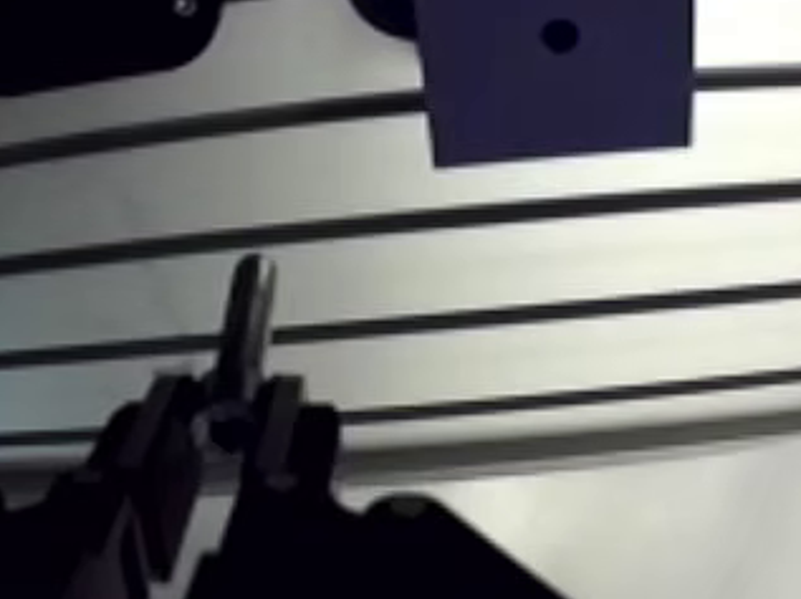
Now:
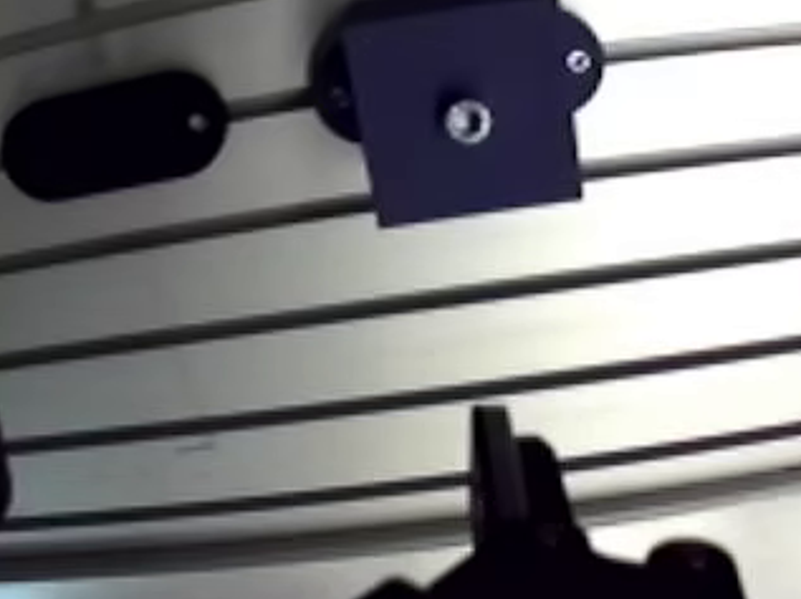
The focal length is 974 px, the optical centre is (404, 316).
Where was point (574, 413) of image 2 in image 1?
[612, 344]
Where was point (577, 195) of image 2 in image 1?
[685, 137]
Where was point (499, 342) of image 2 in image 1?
[532, 265]
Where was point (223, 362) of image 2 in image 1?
[210, 277]
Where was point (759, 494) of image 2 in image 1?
[796, 436]
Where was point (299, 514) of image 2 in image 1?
hidden
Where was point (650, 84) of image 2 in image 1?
out of view
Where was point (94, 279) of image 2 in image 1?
[56, 183]
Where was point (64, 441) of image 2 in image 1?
[23, 356]
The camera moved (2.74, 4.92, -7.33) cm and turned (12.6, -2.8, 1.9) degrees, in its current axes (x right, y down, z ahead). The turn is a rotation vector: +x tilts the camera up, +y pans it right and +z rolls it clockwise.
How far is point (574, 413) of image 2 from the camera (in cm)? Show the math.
Same point in image 1: (612, 344)
Lens distortion: small
Corrected for the turn = (612, 344) rotated by (-12.6, 2.8, -1.9) degrees = (674, 557)
Parallax in y = 557 - 413 = 144 px
Pixels from centre = 557 - 316 = 241 px
Depth = (focal length × move down - pixels from centre × move ahead) / parallax = (974 × 4.92 - 241 × (-7.33)) / 144 = (4792.08 - (-1766.53)) / 144 = 6558.61 / 144 = 45.5 cm
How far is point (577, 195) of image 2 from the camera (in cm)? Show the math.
Same point in image 1: (685, 137)
Lens distortion: too large to triangulate
Depth by eye ≈ 33.9 cm
